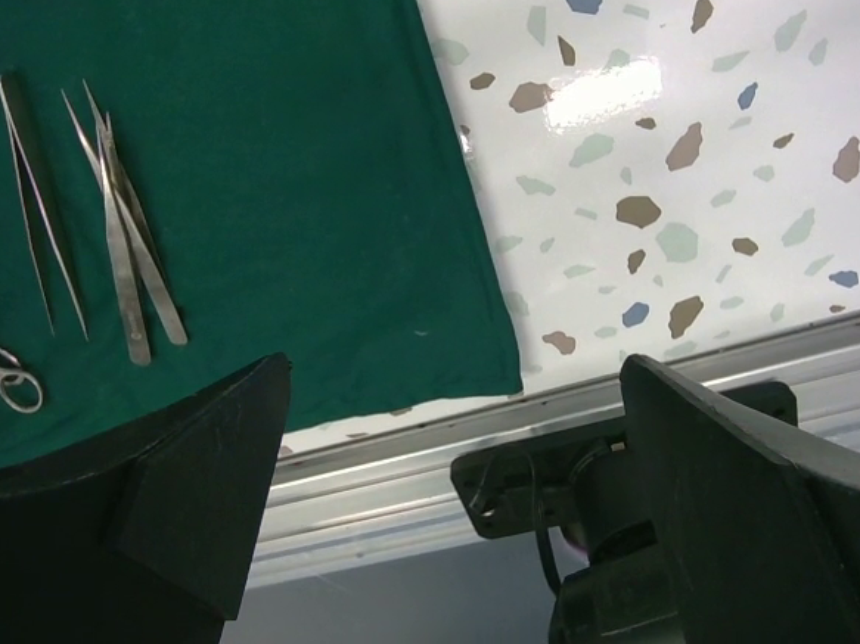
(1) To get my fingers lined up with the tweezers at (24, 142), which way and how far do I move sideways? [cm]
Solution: Left by 18.8 centimetres.
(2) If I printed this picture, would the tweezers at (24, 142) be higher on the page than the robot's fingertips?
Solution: Yes.
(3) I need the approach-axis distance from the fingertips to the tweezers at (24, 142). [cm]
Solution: 12.9 centimetres.
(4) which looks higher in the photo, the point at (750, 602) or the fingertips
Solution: The fingertips.
